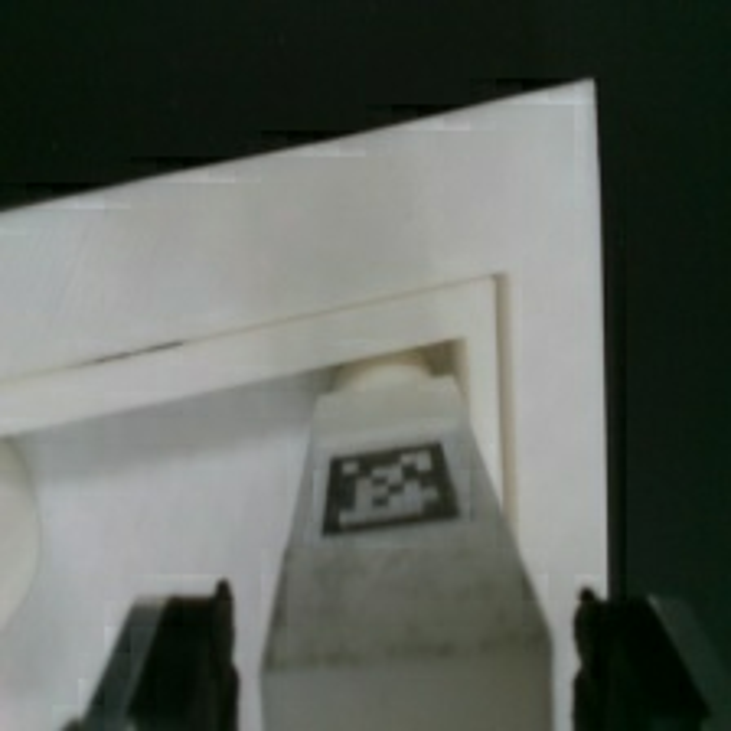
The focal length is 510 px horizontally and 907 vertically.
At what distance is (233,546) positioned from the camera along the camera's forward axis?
0.482 ft

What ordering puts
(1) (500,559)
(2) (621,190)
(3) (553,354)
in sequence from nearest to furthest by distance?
(1) (500,559) < (3) (553,354) < (2) (621,190)

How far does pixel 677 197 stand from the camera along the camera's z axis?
0.139 metres

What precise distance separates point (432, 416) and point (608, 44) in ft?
0.256

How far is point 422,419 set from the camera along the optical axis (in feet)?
0.338

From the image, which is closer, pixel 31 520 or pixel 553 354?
pixel 553 354

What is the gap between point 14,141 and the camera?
0.136m

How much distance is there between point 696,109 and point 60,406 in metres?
0.163

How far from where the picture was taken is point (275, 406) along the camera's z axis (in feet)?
0.465

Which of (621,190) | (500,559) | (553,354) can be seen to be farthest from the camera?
(621,190)

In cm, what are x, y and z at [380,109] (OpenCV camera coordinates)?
(0.2, -3.7, 13.6)

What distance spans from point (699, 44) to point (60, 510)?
0.187 m

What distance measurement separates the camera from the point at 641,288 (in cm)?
14.1

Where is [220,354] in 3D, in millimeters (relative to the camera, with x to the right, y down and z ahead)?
(-34, -1, 115)

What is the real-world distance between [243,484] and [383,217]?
0.206ft

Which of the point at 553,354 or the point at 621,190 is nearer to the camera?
the point at 553,354

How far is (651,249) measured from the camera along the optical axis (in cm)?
14.0

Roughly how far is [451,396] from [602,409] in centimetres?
3.6

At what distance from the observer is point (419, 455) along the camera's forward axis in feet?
0.298

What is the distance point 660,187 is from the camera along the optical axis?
13.8 centimetres

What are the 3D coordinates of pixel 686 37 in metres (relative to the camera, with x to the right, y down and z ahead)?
(0.082, -0.047, 0.134)

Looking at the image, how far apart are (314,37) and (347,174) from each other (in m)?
0.035
